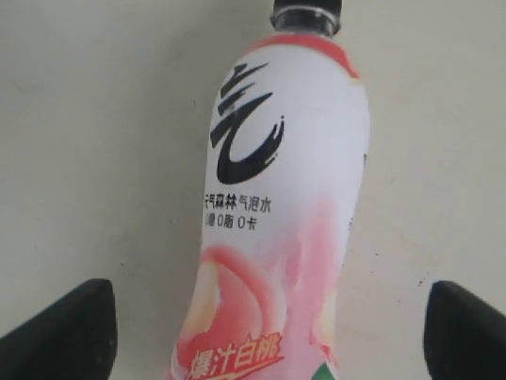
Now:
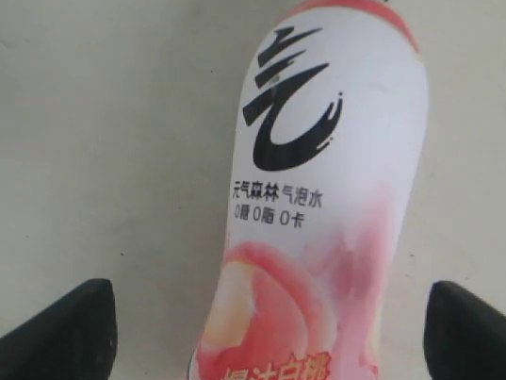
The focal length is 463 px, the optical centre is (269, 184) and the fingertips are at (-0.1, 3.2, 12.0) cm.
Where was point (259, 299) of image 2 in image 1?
[223, 291]
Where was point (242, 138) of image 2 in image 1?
[210, 158]
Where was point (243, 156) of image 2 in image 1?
[210, 173]
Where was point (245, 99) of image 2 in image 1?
[212, 125]
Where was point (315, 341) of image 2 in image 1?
[267, 324]
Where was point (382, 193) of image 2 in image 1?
[324, 197]
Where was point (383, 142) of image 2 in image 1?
[322, 155]
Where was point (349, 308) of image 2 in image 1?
[297, 296]
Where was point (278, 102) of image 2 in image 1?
[234, 126]
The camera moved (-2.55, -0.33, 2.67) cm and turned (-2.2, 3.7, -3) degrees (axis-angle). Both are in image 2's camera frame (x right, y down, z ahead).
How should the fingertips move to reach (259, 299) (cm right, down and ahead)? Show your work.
In image 1: (223, 291)
Lens distortion: small
Corrected for the turn = (223, 291) rotated by (2.2, -3.7, 3) degrees = (188, 270)
Parallax in x = 188 − 259 = -71 px
Pixels from centre = 188 − 269 = -81 px
Depth = (focal length × move right − pixels from centre × move ahead) / parallax = (463 × (-2.55) − (-81) × 2.67) / (-71) = (-1180.65 − (-216.27)) / (-71) = -964.38 / (-71) = 13.6 cm
Right of the camera = (x − centre x) × depth / focal length = (259 − 269) × 13.6 / 463 = -0.3 cm
Down from the camera = (y − centre y) × depth / focal length = (299 − 184) × 13.6 / 463 = 3.4 cm
Offset = (right, down, depth) − fingertips = (-0.3, 3.4, 13.6) − (-0.1, 3.2, 12.0) = (-0.2, 0.2, 1.6) cm
Between the fingers? maybe
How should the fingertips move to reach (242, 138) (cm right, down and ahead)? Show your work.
In image 1: (210, 158)
Lens distortion: small
Corrected for the turn = (210, 158) rotated by (2.2, -3.7, 3) degrees = (181, 136)
Parallax in x = 181 − 242 = -61 px
Pixels from centre = 181 − 269 = -88 px
Depth = (focal length × move right − pixels from centre × move ahead) / parallax = (463 × (-2.55) − (-88) × 2.67) / (-61) = (-1180.65 − (-234.96)) / (-61) = -945.69 / (-61) = 15.5 cm
Right of the camera = (x − centre x) × depth / focal length = (242 − 269) × 15.5 / 463 = -0.9 cm
Down from the camera = (y − centre y) × depth / focal length = (138 − 184) × 15.5 / 463 = -1.5 cm
Offset = (right, down, depth) − fingertips = (-0.9, -1.5, 15.5) − (-0.1, 3.2, 12.0) = (-0.8, -4.7, 3.5) cm
Between the fingers? no
